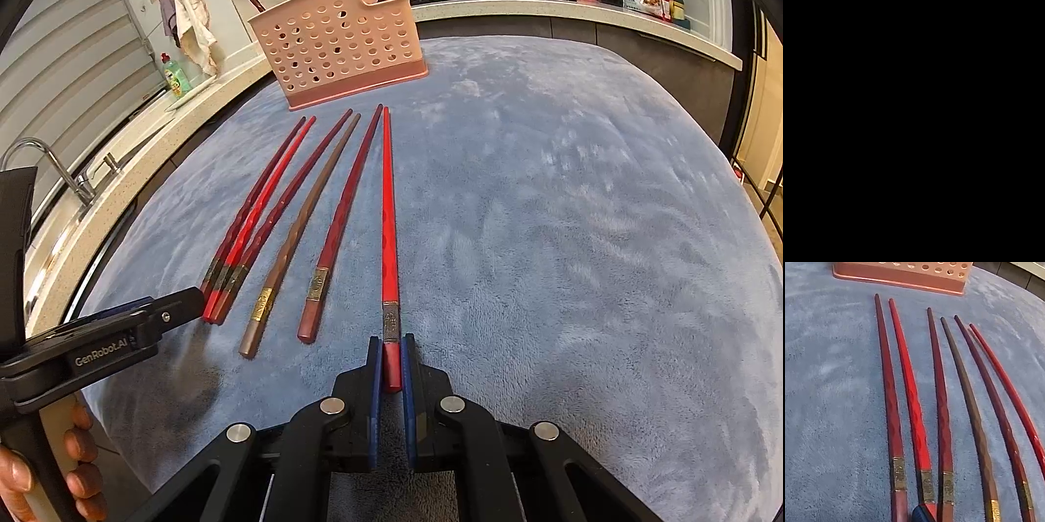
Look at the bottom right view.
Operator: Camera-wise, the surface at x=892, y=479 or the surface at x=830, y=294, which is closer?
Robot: The surface at x=892, y=479
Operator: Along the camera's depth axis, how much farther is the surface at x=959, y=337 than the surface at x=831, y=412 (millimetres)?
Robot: 111 millimetres
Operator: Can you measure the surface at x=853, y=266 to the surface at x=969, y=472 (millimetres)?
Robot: 270 millimetres
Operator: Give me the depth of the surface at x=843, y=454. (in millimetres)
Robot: 133 millimetres
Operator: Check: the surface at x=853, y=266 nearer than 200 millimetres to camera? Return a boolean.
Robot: False
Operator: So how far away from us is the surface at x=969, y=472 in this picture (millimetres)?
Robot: 153 millimetres
